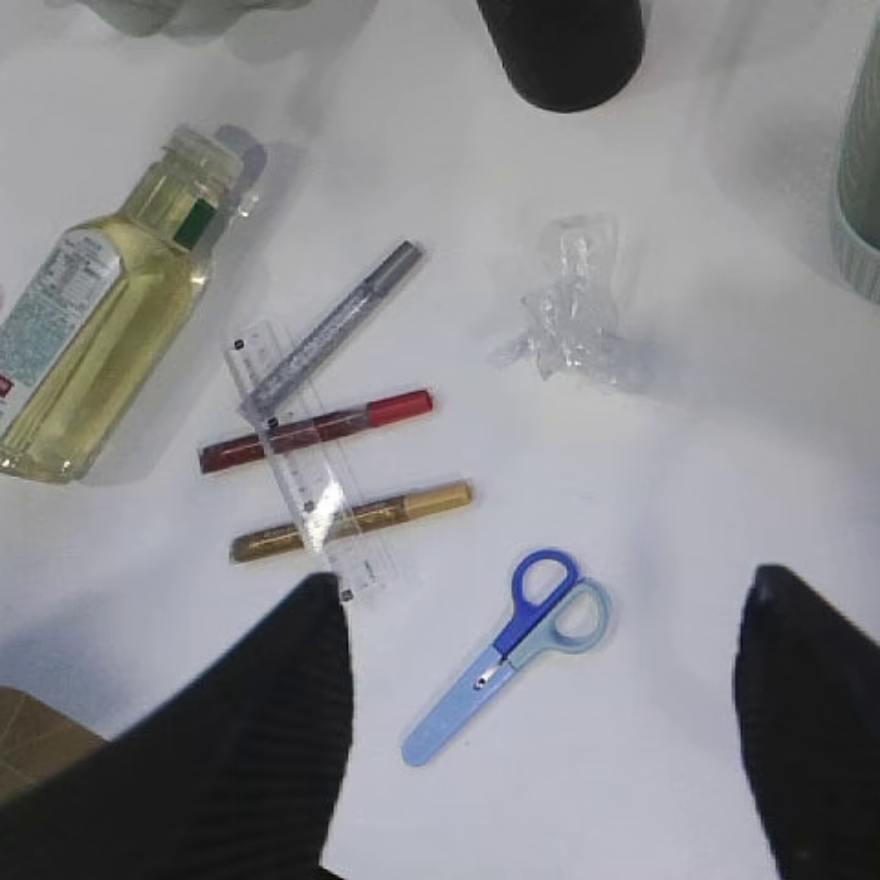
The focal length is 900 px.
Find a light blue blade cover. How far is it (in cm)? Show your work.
Location: (462, 701)
Endpoints: (403, 759), (500, 661)
Span in pixels = √((500 − 403)² + (759 − 661)²) = 138 px
Physical span ≈ 6.7 cm
Depth = focal length × physical span ÷ span in pixels = 900 × 6.7 ÷ 138 = 43.7 cm
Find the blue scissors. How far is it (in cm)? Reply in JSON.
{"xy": [532, 633], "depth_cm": 43.5}
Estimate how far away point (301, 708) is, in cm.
9.8
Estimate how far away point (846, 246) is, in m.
0.382
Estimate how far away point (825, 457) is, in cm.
43.2
